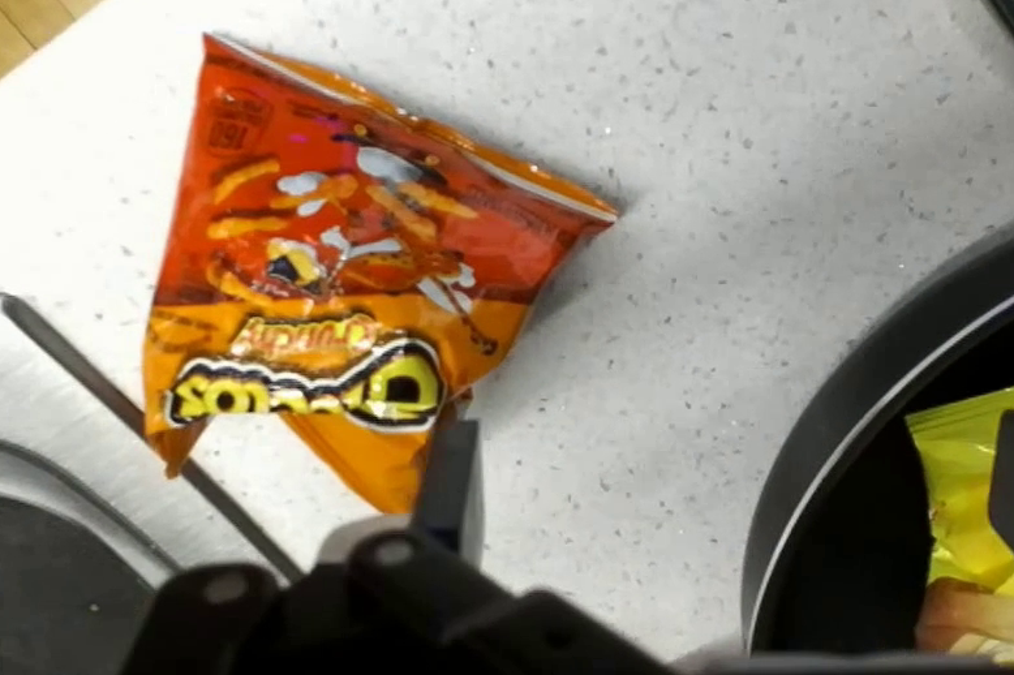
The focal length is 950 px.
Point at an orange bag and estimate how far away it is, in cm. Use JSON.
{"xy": [357, 291], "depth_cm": 23.3}
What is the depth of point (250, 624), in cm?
10.0
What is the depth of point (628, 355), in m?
0.31
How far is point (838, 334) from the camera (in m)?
0.31
